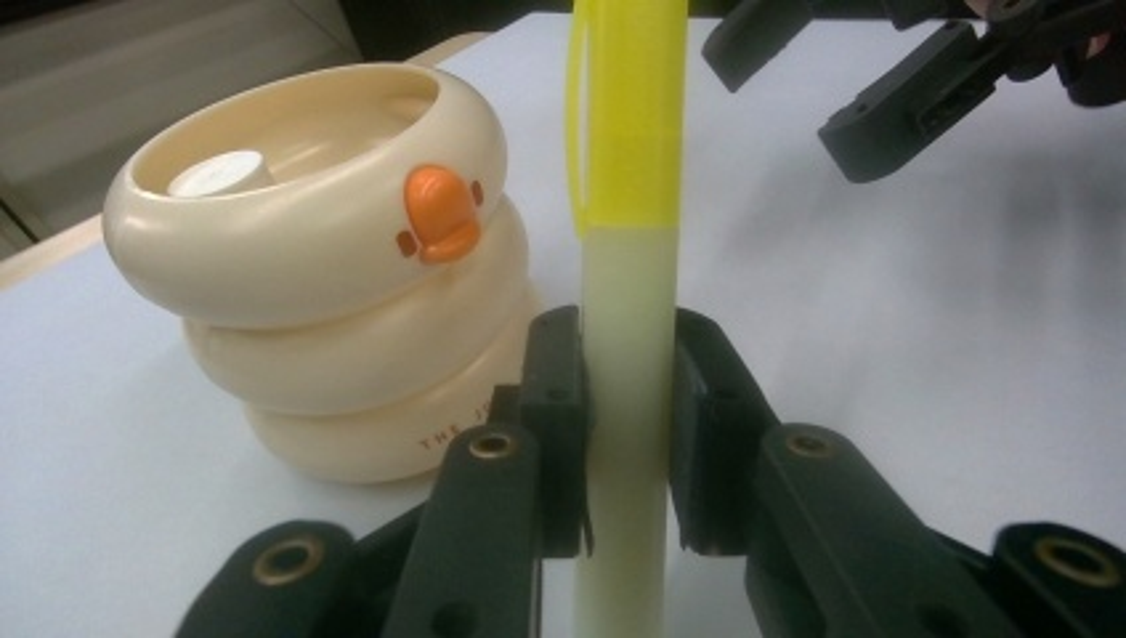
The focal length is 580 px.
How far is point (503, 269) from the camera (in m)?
0.161
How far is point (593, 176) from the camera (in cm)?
8.3
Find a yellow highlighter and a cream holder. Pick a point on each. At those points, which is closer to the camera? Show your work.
Yellow highlighter: pixel (628, 33), depth ~ 7.8 cm
Cream holder: pixel (314, 227), depth ~ 11.9 cm
Comparison: 7.8 < 11.9
Closer to the camera: yellow highlighter
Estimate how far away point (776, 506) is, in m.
0.065
